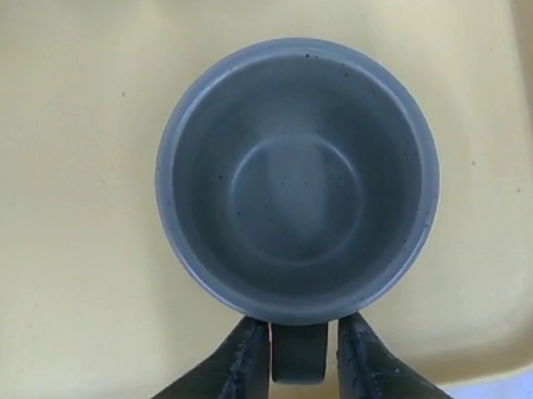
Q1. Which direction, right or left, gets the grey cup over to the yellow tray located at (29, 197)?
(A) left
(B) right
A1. A

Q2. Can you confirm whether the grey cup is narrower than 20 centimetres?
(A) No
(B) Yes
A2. B

